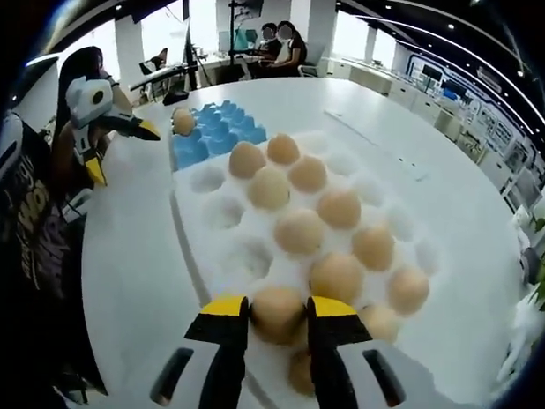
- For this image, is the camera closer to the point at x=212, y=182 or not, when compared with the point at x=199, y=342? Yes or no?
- no
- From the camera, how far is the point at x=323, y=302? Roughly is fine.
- 4 inches
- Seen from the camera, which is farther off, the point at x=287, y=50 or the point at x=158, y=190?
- the point at x=287, y=50
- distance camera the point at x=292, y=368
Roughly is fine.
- 3 inches
